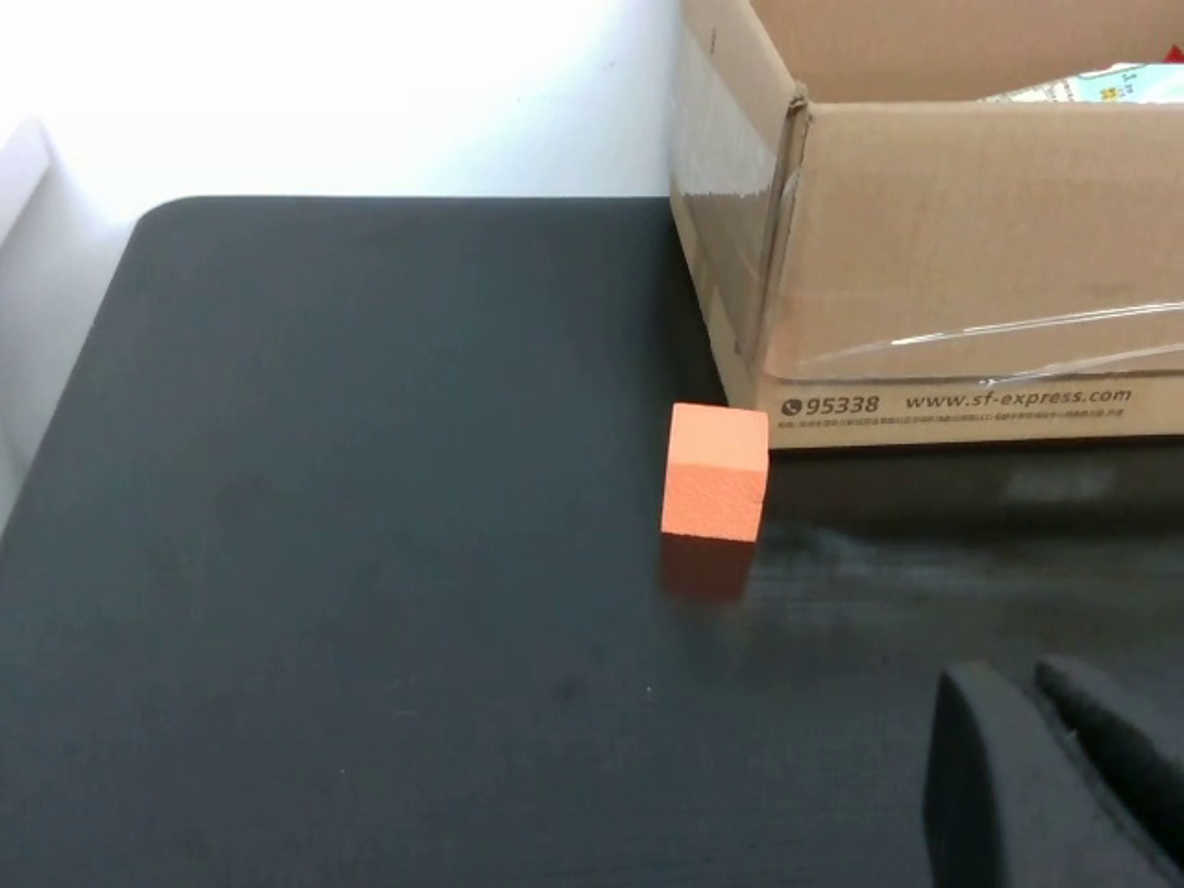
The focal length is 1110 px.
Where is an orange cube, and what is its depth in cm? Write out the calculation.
Pixel: (718, 468)
Endpoints: (709, 539), (723, 407)
Apparent span = sqrt((723 - 709)^2 + (539 - 407)^2) = 133 px
Physical span ≈ 5.1 cm
Depth = focal length * physical span / apparent span = 1110 * 5.1 / 133 = 42.6 cm
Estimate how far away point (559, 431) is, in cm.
47.5
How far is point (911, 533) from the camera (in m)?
0.43
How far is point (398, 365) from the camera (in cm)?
51.1
